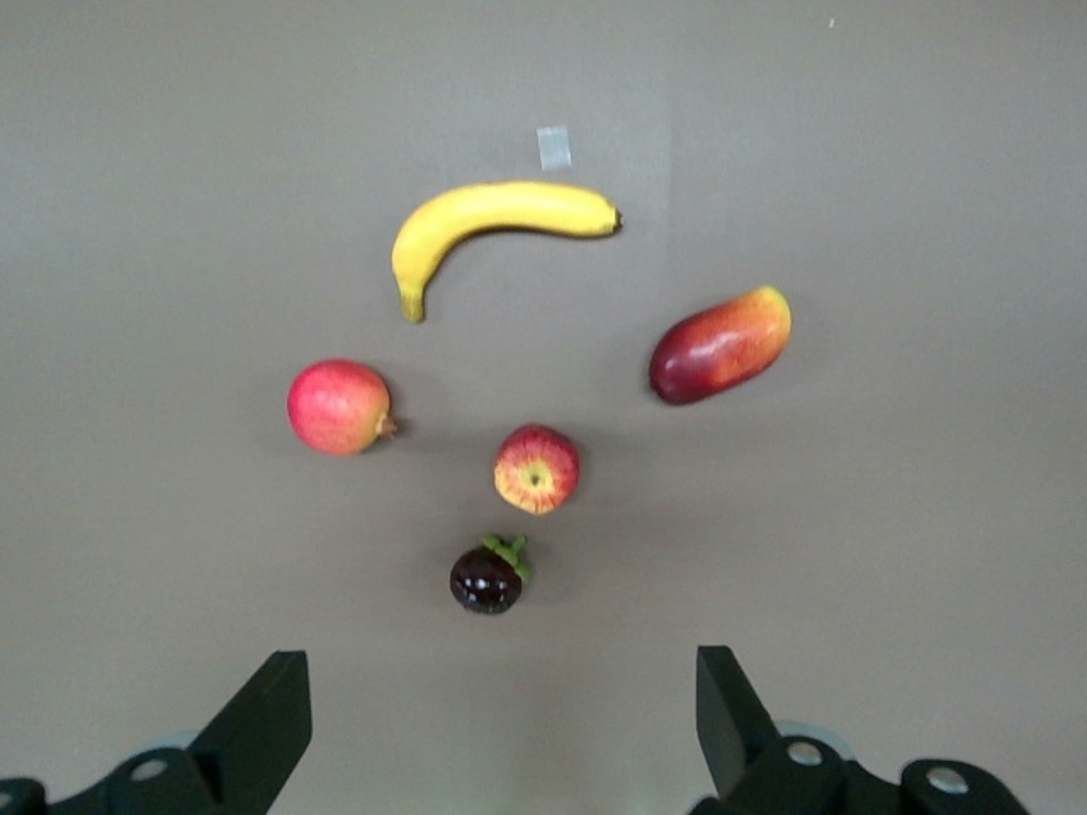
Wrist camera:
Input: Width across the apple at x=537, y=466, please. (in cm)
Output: The apple at x=537, y=466: about 6.7 centimetres.
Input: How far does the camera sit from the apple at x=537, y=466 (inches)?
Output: It's 20.2 inches away.
